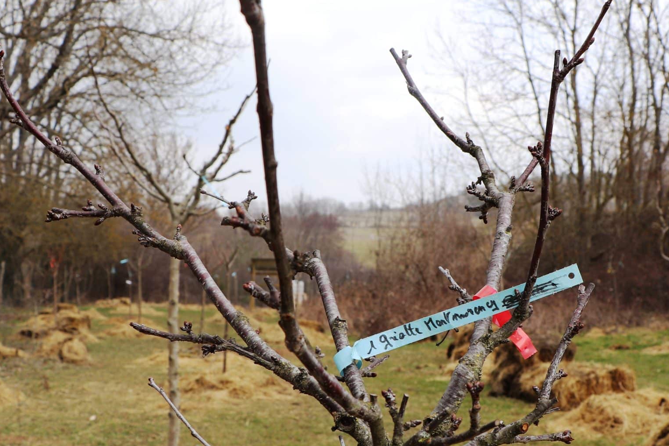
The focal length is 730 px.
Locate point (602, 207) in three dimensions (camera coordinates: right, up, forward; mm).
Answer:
(8041, 481, 21052)

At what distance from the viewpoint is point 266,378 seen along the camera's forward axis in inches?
435

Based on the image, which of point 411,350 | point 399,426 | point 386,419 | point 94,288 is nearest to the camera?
point 399,426

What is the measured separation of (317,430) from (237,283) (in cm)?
1711

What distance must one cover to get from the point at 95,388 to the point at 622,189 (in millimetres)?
16498

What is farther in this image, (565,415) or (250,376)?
(250,376)

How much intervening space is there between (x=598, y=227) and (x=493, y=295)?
2182 centimetres

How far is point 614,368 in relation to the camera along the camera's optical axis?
27.4 ft

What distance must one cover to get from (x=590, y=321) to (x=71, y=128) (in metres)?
13.6

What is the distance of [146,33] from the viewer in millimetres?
15513

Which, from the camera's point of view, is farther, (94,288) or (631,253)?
(94,288)

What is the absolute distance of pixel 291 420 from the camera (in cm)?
845

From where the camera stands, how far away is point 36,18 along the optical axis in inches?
590

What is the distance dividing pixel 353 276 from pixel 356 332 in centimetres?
656

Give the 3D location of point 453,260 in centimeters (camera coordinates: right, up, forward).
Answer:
(301, -95, 1809)

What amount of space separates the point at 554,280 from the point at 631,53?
70.4 ft

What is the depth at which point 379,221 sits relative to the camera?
24157 millimetres

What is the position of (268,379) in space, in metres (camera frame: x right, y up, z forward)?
(-0.97, -2.35, 10.99)

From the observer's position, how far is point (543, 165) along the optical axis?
92cm

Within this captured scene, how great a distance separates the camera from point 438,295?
16832mm

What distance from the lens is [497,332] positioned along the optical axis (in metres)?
1.15

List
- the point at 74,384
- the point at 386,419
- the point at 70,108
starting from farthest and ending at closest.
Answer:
the point at 70,108
the point at 74,384
the point at 386,419

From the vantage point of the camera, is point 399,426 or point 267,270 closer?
point 399,426
